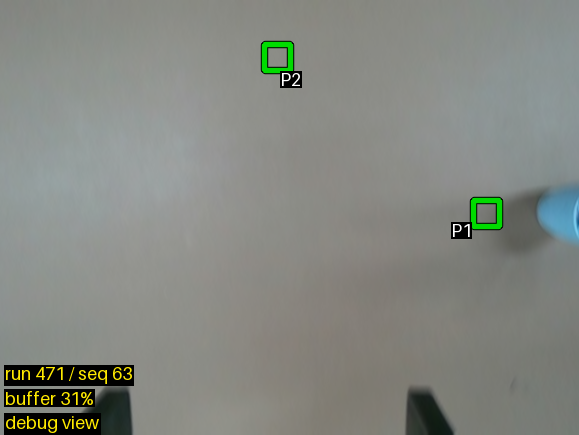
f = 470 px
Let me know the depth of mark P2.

60.0 centimetres

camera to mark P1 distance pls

61.7 centimetres

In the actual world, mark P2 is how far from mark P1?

33.9 centimetres

